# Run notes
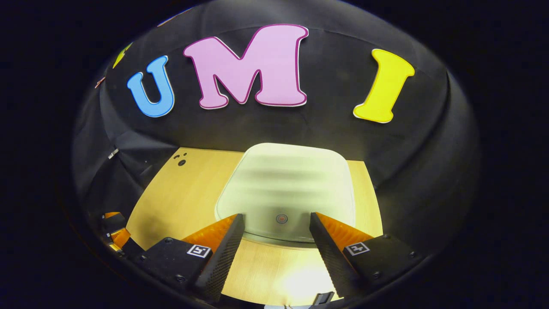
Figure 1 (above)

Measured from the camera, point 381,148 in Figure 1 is 439 mm away.
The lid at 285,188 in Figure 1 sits 194 mm from the camera.
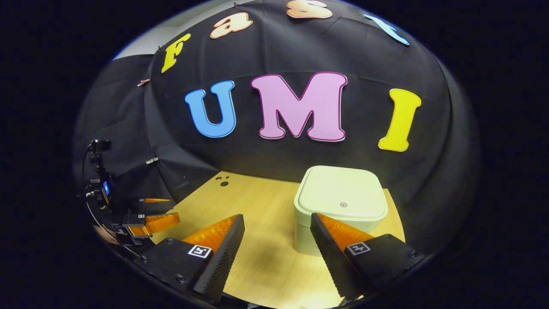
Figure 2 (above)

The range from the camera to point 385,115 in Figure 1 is 311 mm.
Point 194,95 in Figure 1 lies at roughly 363 mm from the camera.
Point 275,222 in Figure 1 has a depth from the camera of 151 mm.
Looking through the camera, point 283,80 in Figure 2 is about 418 mm away.
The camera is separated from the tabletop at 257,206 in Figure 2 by 591 mm.
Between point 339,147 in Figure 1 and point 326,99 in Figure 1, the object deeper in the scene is point 339,147 in Figure 1.
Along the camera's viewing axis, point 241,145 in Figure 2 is 666 mm out.
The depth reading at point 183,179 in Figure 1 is 550 mm.
